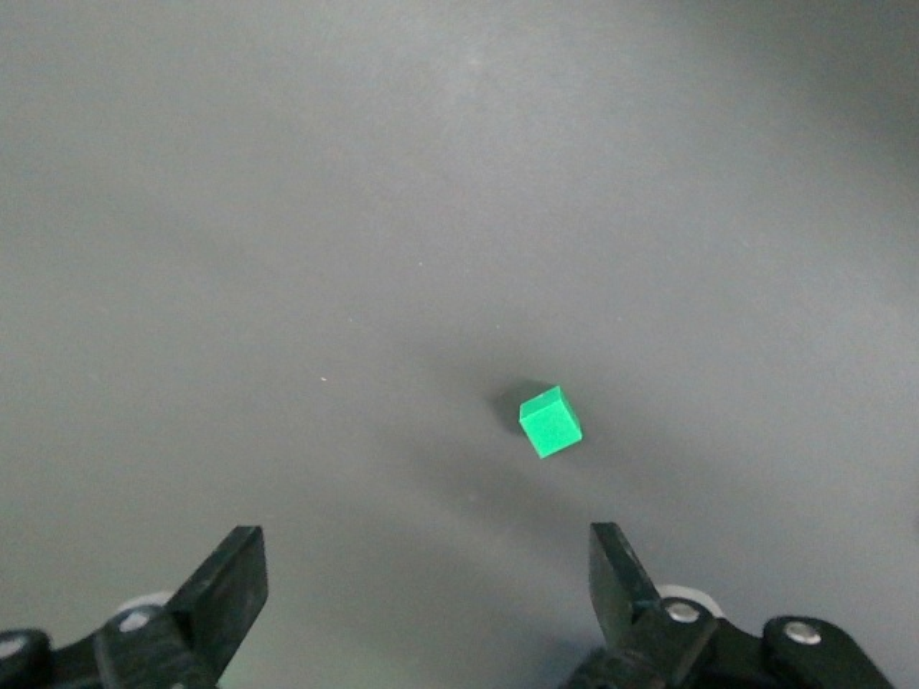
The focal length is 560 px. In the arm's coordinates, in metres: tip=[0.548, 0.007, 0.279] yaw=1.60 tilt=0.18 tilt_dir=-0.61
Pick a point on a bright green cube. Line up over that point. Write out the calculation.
Bright green cube: pixel (550, 422)
Going straight down, the gripper lands at: (489, 346)
Offset right in the picture ≈ 0.048 m
Offset up in the picture ≈ -0.048 m
Picture right, in the arm's axes = (cos(yaw), sin(yaw)) = (cos(1.60), sin(1.60)) = (-0.029, 1.000)
Picture up, in the arm's axes = (-sin(yaw), cos(yaw)) = (-1.000, -0.029)
Move = offset right * picture right + offset up * picture up = 0.048 * (-0.029, 1.000) + (-0.048) * (-1.000, -0.029) = (0.047, 0.049) m
Goal = tip + move = (0.548, 0.007) + (0.047, 0.049) = (0.595, 0.056) m
Length of the move = sqrt(0.047^2 + 0.049^2) = 0.068 m
Lined up to begin with (within 0.02 m)? 0.068 >= 0.02, so no
